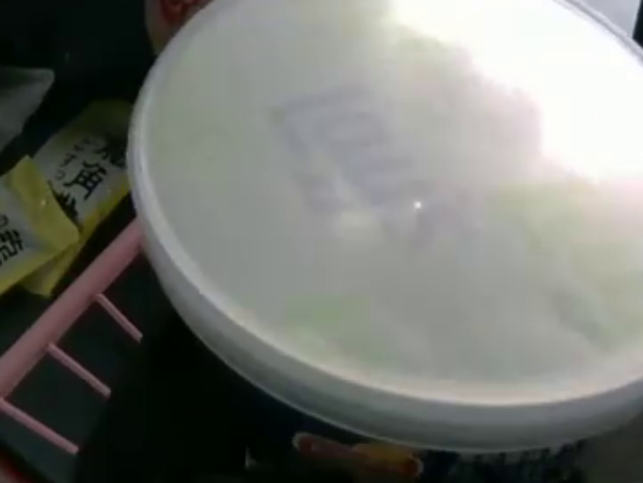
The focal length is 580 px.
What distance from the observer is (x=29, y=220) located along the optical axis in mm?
488

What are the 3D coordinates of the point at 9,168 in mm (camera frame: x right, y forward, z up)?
(-305, 570, 71)

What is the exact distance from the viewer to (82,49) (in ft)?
1.808

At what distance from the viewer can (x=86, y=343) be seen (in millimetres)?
434

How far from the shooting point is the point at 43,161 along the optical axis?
0.533m

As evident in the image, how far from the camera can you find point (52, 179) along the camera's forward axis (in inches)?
20.30

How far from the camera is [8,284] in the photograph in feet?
1.467

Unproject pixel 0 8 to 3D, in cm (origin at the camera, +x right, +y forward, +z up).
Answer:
(-31.2, 56.0, 22.7)

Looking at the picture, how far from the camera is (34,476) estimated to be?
0.387 m

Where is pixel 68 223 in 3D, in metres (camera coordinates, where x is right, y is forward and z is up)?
(-0.205, 0.475, 0.014)

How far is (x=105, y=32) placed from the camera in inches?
20.19

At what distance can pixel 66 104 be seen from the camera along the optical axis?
0.609 meters
